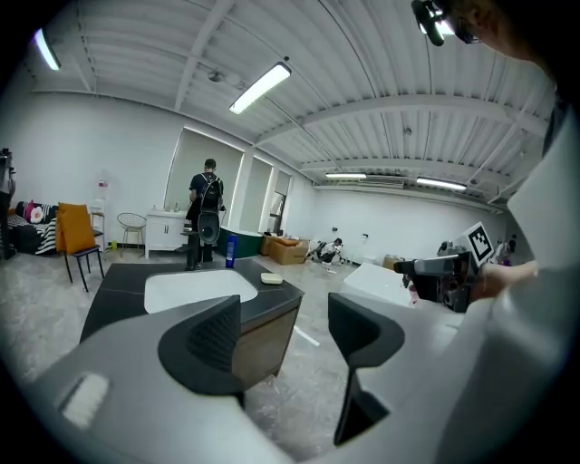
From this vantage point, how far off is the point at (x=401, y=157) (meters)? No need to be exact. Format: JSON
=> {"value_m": 2.33}
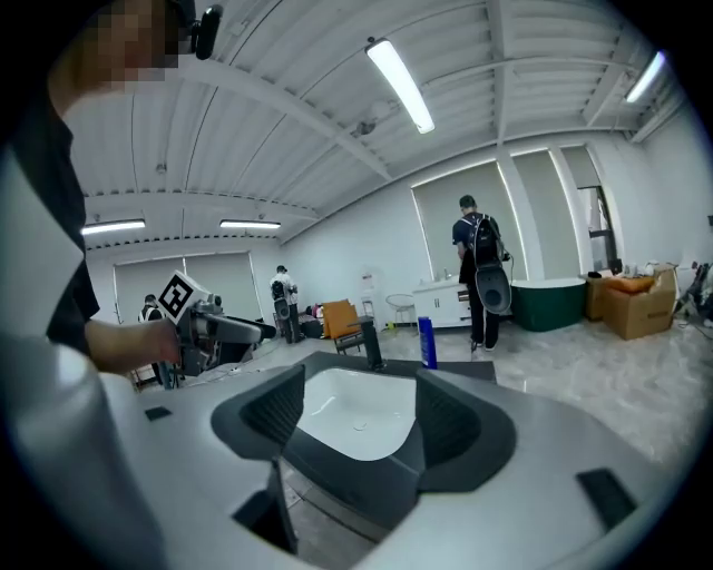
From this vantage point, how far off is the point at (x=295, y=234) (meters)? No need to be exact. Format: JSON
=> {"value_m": 4.35}
